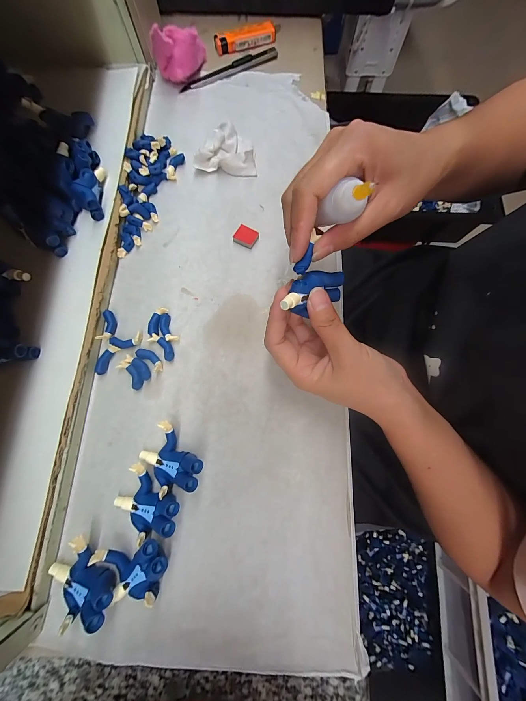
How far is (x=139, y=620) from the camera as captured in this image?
186 mm

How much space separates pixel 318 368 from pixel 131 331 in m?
0.179

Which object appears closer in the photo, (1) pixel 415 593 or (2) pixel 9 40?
(2) pixel 9 40

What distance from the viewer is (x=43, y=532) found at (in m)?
0.190

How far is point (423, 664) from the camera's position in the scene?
706 mm

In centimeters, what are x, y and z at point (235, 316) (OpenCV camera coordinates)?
(-2.7, -3.3, 24.8)

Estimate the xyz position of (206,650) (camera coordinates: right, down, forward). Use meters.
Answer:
(-0.040, 0.213, 0.181)

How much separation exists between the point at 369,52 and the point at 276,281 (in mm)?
1186

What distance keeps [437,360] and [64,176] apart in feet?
1.245

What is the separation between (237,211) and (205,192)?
0.154 ft

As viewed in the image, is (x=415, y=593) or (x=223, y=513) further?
(x=415, y=593)

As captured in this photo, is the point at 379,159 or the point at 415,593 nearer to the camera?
the point at 379,159

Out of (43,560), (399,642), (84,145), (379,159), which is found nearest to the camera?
(379,159)

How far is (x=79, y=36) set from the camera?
11.18 inches

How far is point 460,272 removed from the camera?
22.0cm

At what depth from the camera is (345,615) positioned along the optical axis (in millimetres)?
188

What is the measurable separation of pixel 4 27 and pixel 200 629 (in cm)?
59.3

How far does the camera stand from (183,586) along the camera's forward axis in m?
0.195

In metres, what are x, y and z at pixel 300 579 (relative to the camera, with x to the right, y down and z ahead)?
(0.028, 0.175, 0.194)

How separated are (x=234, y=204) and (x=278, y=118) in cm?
14.2

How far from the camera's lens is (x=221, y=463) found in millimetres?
215

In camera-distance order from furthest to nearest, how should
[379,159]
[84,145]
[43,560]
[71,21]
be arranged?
[71,21]
[84,145]
[43,560]
[379,159]

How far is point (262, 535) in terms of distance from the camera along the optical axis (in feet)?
0.661
